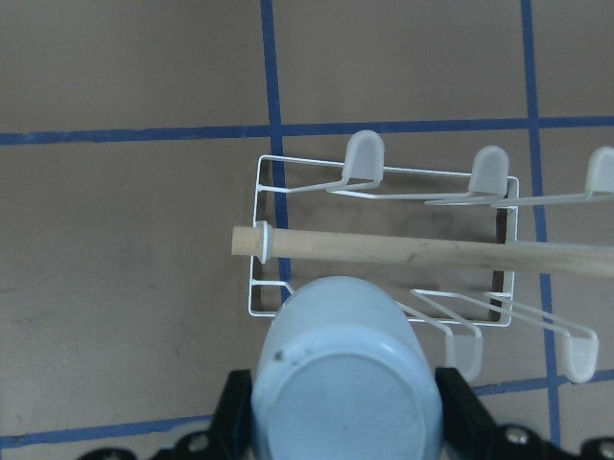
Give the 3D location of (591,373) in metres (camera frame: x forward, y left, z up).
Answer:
(0.241, -0.154, -0.078)

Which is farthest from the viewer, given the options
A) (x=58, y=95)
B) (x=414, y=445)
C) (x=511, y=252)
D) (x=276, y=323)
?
(x=58, y=95)

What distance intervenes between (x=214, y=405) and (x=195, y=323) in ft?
0.232

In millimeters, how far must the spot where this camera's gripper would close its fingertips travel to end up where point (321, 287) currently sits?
38

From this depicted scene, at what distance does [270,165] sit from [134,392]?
217mm

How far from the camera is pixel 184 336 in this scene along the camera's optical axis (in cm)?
36.8

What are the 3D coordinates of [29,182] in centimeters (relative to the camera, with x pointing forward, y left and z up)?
(35.3, 22.2, 3.8)

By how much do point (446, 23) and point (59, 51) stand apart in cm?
32.9

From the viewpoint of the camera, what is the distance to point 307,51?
0.383m

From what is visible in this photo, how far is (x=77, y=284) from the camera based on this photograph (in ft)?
1.174

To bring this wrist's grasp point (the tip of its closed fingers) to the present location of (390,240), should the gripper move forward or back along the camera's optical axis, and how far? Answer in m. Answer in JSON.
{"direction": "forward", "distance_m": 0.053}

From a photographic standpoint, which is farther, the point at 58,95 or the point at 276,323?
the point at 58,95

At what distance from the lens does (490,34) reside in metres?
0.405

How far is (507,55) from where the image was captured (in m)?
0.407

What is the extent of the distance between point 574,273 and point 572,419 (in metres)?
0.265

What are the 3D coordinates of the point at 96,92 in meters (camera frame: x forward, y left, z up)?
(0.360, 0.172, 0.112)

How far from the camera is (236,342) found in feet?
1.227

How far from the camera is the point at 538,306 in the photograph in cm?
40.8

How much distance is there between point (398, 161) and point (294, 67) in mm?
121

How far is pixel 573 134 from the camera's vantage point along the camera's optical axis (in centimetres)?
41.5

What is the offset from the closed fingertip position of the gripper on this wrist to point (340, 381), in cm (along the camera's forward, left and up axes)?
(-3.1, 0.3, 1.4)

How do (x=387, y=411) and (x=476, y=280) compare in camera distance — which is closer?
(x=387, y=411)

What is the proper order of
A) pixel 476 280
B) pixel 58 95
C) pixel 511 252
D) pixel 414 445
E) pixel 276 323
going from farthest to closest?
pixel 476 280
pixel 58 95
pixel 511 252
pixel 276 323
pixel 414 445

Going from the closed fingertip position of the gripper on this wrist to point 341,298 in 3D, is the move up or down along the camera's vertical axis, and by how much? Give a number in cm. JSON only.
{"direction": "up", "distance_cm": 3.3}

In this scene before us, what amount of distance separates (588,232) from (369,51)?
0.863ft

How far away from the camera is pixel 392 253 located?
21.1 centimetres

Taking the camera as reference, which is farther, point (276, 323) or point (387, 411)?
point (276, 323)
